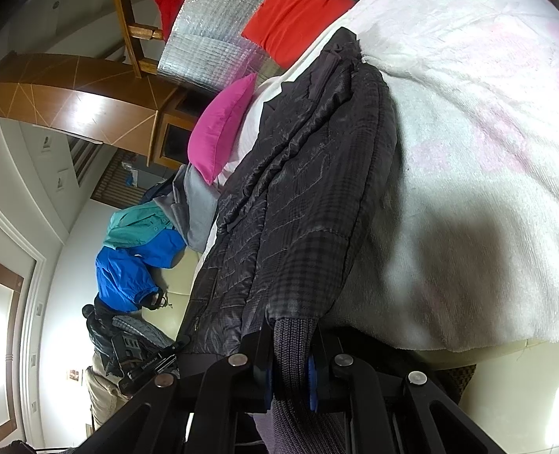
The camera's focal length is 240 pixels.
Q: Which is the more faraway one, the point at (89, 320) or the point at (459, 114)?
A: The point at (89, 320).
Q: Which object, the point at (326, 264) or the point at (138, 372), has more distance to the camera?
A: Farther: the point at (138, 372)
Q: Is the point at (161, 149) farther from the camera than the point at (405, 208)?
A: Yep.
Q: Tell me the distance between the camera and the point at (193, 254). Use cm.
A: About 94.4 cm from the camera.
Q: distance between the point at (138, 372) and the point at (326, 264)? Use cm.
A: It's about 41.8 cm.
